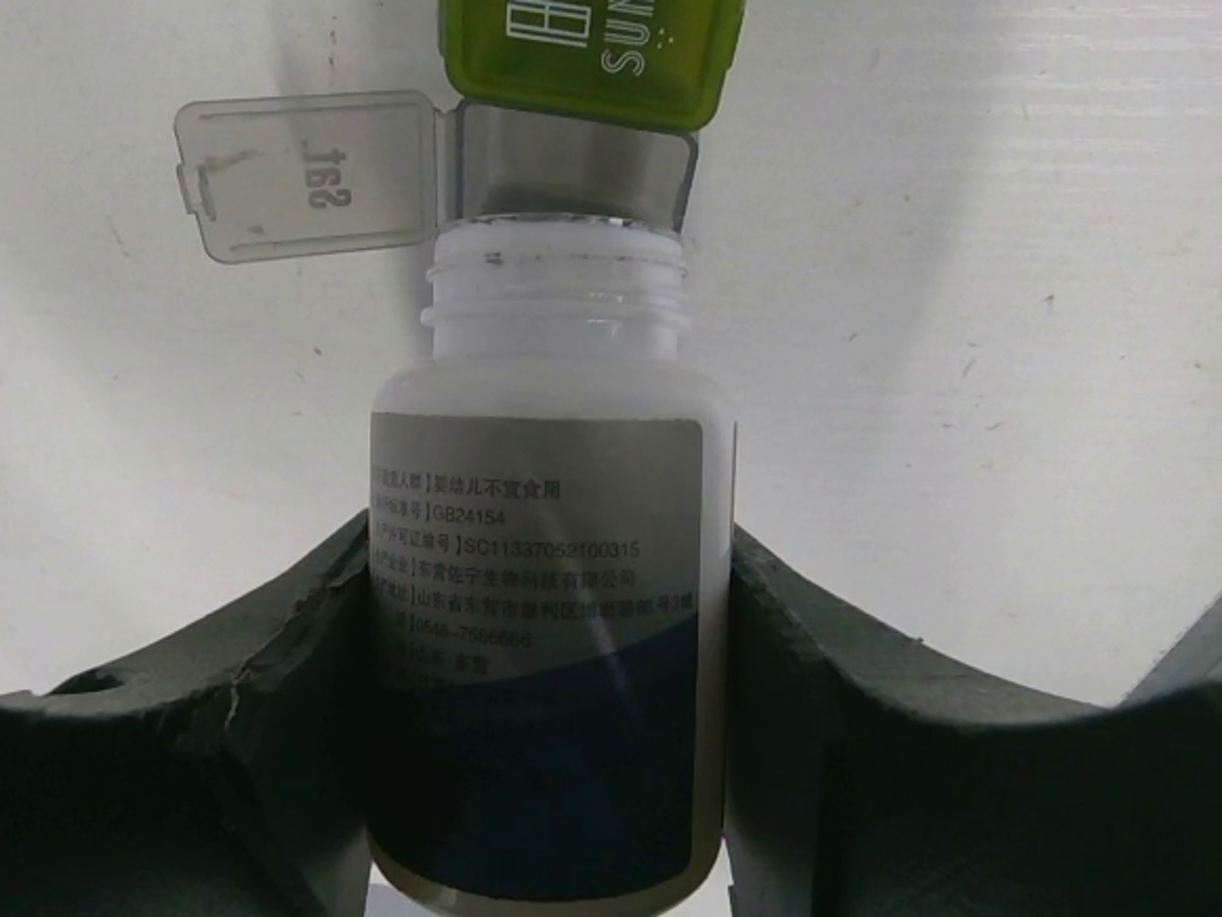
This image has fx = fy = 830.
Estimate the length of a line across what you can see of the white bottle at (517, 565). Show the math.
Actual size ≈ 4.6 cm
Opposite edges: (372, 563), (728, 570)
Size in the image = √((728 - 372)² + (570 - 563)²) = 356 px
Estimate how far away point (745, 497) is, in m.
0.215
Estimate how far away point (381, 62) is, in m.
0.146
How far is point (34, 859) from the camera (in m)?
0.048
